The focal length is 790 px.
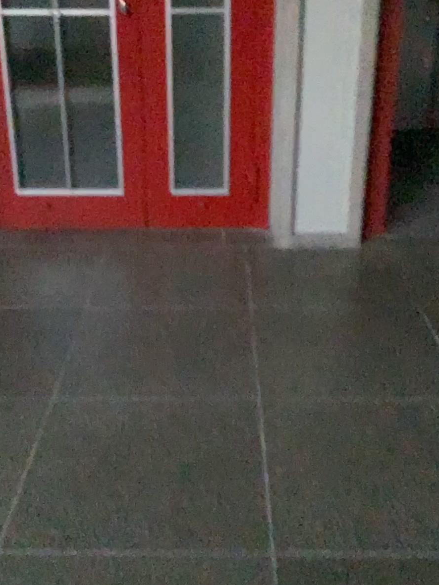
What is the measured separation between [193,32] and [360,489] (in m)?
2.38

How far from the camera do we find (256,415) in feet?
8.14

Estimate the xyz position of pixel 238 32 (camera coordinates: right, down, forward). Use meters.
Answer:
(0.09, -1.21, 3.63)

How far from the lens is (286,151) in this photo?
144 inches

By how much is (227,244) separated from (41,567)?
2166 millimetres

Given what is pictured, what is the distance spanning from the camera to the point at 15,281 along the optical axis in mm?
3404

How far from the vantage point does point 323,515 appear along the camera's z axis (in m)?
2.08

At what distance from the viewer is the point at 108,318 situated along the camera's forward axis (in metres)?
3.09

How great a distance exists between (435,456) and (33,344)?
1.44 meters

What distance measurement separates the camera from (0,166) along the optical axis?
155 inches

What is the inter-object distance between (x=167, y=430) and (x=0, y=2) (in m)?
2.31

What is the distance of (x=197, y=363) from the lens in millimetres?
2781

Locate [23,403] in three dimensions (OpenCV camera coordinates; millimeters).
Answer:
(-628, 356, 2531)

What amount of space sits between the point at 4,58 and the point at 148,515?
2506 millimetres

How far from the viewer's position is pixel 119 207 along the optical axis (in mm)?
4024

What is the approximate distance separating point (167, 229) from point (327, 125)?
96 centimetres

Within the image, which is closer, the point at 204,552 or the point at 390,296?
the point at 204,552

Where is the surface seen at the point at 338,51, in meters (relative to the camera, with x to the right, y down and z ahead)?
(0.53, -1.07, 3.49)

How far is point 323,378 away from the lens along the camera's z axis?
269 cm
